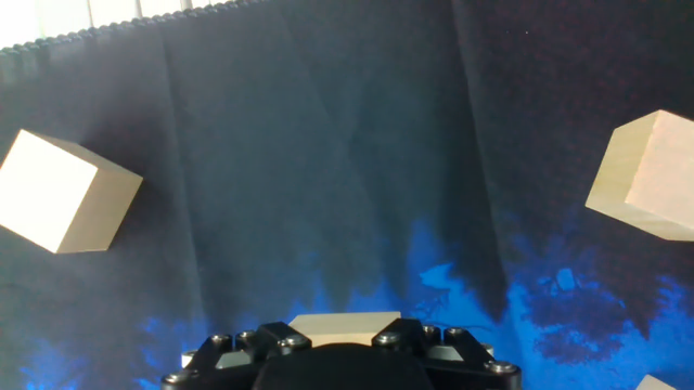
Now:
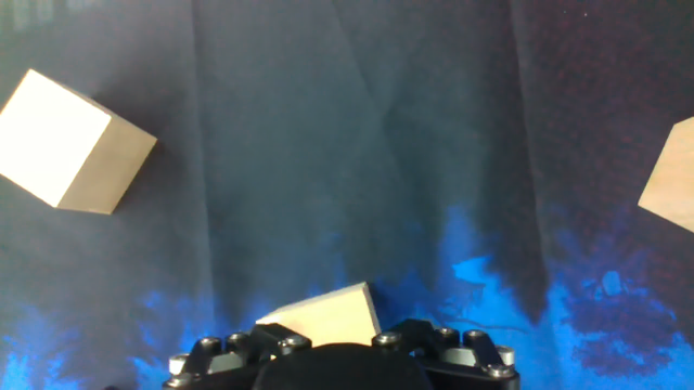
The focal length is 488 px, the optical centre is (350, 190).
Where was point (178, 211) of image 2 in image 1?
[167, 243]
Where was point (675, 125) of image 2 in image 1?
[614, 130]
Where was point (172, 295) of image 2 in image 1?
[168, 319]
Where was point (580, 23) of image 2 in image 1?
[522, 41]
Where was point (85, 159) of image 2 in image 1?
[77, 208]
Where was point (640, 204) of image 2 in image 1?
[587, 205]
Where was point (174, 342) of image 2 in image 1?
[173, 362]
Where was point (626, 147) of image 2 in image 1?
[570, 154]
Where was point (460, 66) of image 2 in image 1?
[414, 90]
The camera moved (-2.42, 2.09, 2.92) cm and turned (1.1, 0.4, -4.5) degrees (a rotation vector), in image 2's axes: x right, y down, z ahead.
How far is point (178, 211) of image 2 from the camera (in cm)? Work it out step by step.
In image 1: (167, 243)
Lens distortion: small
Without the rotation = (167, 243) rotated by (-1.1, -0.4, 4.5) degrees = (159, 238)
Disparity in y = 238 - 211 = 27 px
Pixels from centre = 238 - 190 = 48 px
Depth = (focal length * move down - pixels from centre * move ahead) / disparity = (488 * 2.09 - 48 * 2.92) / 27 = (1019.92 - 140.16) / 27 = 879.76 / 27 = 32.6 cm
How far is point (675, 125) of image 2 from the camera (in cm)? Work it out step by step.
In image 1: (614, 130)
Lens distortion: small
Without the rotation = (614, 130) rotated by (-1.1, -0.4, 4.5) degrees = (613, 160)
Disparity in x = 613 - 675 = -62 px
Pixels from centre = 613 - 350 = 263 px
Depth = (focal length * move right - pixels from centre * move ahead) / disparity = (488 * (-2.42) - 263 * 2.92) / (-62) = (-1180.96 - 767.96) / (-62) = -1948.92 / (-62) = 31.4 cm
